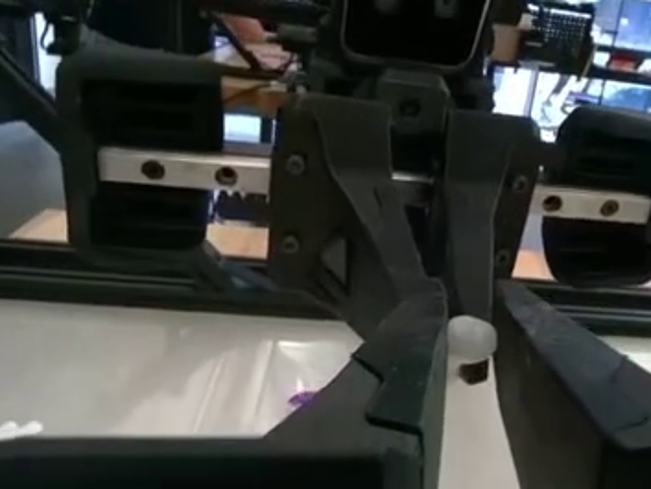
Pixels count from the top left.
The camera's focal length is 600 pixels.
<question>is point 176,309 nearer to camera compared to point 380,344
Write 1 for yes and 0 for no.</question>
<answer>0</answer>
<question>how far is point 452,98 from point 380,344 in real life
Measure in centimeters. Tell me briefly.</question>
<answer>They're about 12.9 cm apart.</answer>
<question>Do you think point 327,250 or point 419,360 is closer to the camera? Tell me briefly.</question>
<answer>That's point 419,360.</answer>
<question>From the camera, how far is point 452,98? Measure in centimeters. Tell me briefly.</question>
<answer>Depth: 18.9 cm.</answer>
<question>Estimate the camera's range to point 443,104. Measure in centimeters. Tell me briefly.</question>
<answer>That's 17.8 cm.</answer>
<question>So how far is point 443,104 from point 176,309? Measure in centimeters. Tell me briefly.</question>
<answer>It's about 38.1 cm.</answer>
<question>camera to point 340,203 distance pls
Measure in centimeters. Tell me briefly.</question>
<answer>Somewhere near 15.0 cm.</answer>
